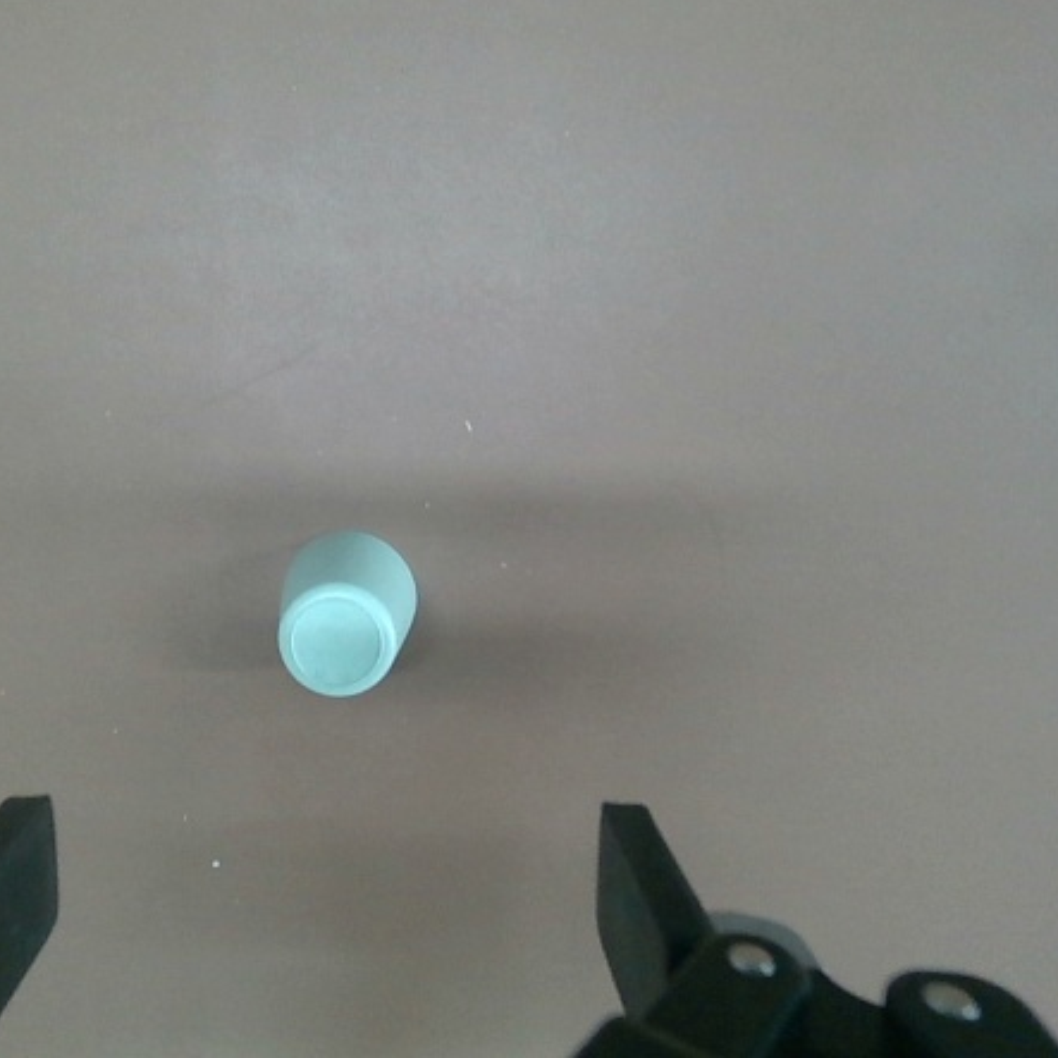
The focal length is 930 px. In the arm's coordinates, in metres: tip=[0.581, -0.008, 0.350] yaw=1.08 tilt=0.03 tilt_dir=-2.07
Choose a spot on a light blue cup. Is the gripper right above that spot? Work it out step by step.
Light blue cup: at (352, 593)
Going straight down, the gripper lands at: (390, 522)
Offset right in the picture ≈ -0.016 m
Offset up in the picture ≈ -0.020 m
Picture right, in the arm's axes = (cos(yaw), sin(yaw)) = (cos(1.08), sin(1.08)) = (0.471, 0.882)
Picture up, in the arm's axes = (-sin(yaw), cos(yaw)) = (-0.882, 0.471)
Move = offset right * picture right + offset up * picture up = -0.016 * (0.471, 0.882) + (-0.020) * (-0.882, 0.471) = (0.010, -0.024) m
New position = tip + move = (0.581, -0.008) + (0.010, -0.024) = (0.591, -0.032) m
Distance to move = sqrt(0.010^2 + (-0.024)^2) = 0.026 m
Lined up (within 0.02 m)? 0.026 >= 0.02, so no
